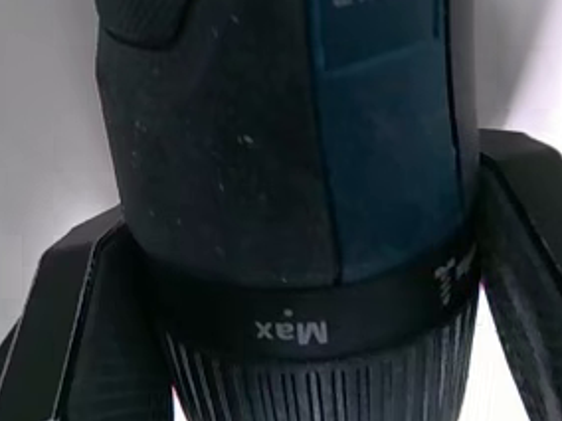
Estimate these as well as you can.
[request] what depth is the spot at [175, 338] at
[A] 85 mm
[B] 18 mm
[C] 39 mm
[D] 9 mm
[reply] A
[request] camera to the spot at [533, 376] distance pls
[A] 128 mm
[B] 78 mm
[reply] B
[request] Checking: how far is the spot at [299, 410] from my camera right now?
[A] 83 mm
[B] 365 mm
[C] 40 mm
[D] 174 mm
[reply] A
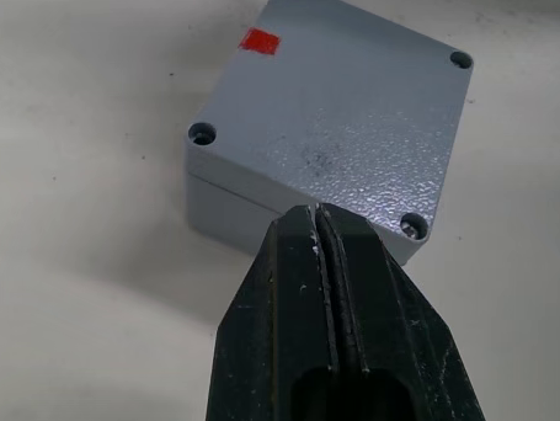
[request] what depth is the spot at [60, 69] at
[A] 318 mm
[B] 191 mm
[reply] B
[request] camera to the spot at [284, 254] distance pls
[A] 74 mm
[B] 35 mm
[C] 51 mm
[D] 24 mm
[reply] A
[request] Checking: how far is the spot at [491, 12] from my camera right now?
[A] 185 mm
[B] 527 mm
[C] 262 mm
[D] 372 mm
[reply] C
